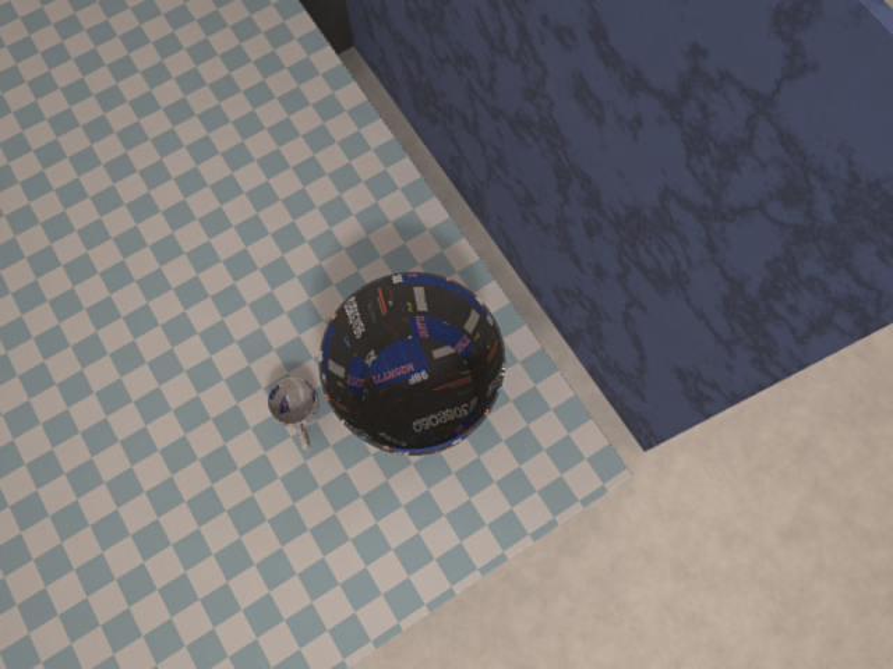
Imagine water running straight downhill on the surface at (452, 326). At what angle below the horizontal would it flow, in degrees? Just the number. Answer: 76
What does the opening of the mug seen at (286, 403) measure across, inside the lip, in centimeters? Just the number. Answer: 7.0
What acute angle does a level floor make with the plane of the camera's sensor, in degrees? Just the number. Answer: 17
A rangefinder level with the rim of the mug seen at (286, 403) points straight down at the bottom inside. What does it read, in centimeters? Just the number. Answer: 5.3
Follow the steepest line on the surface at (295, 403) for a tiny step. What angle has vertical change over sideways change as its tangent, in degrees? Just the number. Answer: 0
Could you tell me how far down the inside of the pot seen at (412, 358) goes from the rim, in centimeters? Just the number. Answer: 19.0
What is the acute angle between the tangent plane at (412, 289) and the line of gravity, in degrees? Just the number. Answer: 5
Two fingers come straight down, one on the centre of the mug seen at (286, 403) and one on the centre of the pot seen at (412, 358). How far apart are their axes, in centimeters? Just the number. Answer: 18.8
